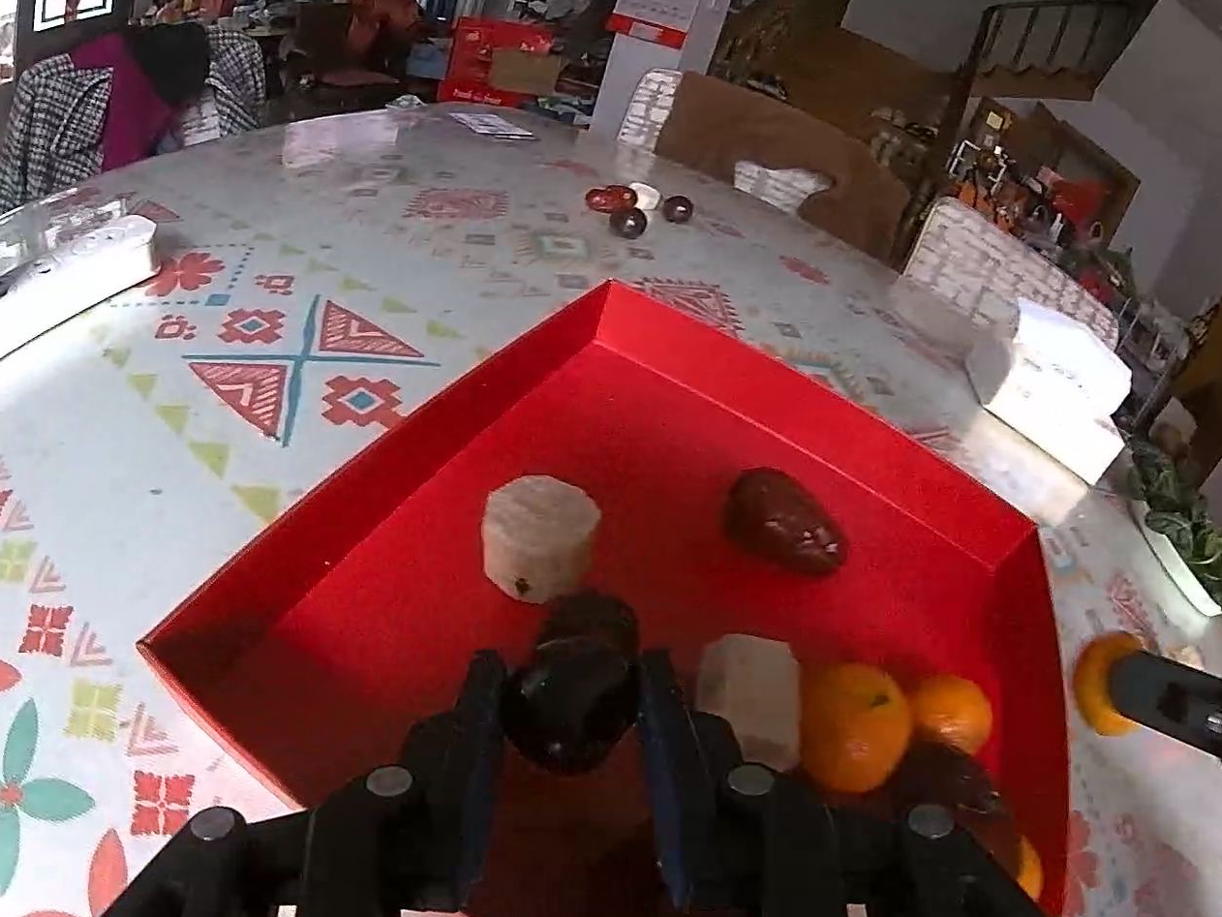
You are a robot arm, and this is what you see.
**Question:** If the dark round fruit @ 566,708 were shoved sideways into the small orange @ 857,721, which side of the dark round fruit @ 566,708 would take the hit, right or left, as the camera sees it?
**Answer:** Right.

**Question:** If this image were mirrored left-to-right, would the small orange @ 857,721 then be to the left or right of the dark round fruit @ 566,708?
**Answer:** Left.

